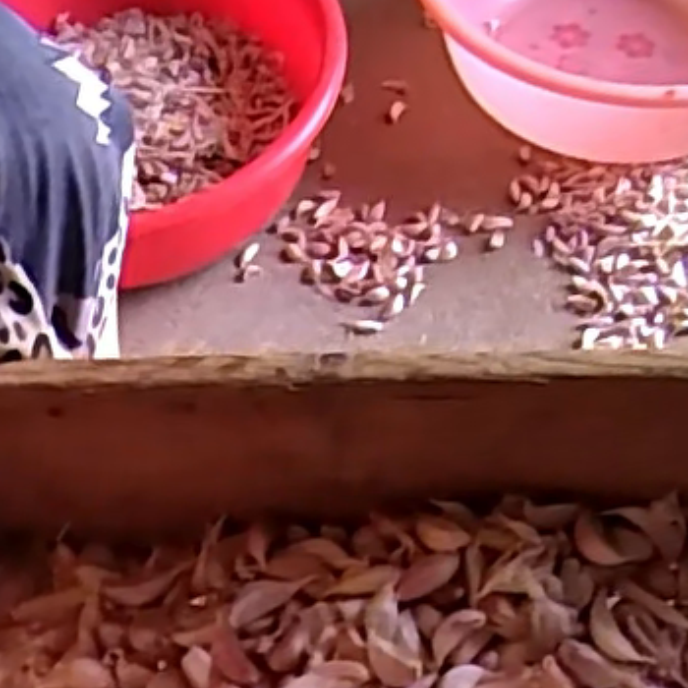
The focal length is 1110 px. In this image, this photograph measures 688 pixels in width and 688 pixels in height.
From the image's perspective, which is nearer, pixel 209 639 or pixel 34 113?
pixel 34 113

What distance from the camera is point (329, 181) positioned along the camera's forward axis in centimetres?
95.3

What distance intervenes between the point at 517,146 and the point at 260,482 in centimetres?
66.0

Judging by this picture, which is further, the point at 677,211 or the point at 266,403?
the point at 677,211

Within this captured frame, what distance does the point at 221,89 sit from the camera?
0.955m

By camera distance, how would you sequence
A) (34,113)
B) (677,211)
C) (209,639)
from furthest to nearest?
(677,211)
(209,639)
(34,113)

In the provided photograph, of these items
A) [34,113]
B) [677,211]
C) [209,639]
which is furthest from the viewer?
[677,211]

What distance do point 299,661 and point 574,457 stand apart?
0.103 meters

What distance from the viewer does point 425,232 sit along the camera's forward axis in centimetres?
90.0

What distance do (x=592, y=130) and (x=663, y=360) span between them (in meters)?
0.594

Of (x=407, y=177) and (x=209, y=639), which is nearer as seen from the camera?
(x=209, y=639)

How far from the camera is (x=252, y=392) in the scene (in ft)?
1.028

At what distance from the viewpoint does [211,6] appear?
3.289 feet

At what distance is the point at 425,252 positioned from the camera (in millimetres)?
889

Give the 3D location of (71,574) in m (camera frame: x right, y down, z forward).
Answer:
(-0.091, 0.078, 0.378)

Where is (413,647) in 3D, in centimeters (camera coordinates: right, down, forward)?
(2.1, 9.1, 33.3)

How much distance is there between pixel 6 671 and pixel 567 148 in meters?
0.664

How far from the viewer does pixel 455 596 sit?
1.118 feet

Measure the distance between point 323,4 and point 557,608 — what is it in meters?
0.657

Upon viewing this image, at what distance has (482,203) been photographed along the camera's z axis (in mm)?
918

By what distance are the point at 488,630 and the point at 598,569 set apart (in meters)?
0.041

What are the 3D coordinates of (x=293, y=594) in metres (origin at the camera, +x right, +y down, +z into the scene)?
(-0.016, 0.079, 0.351)

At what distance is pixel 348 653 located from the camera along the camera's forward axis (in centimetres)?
33.1
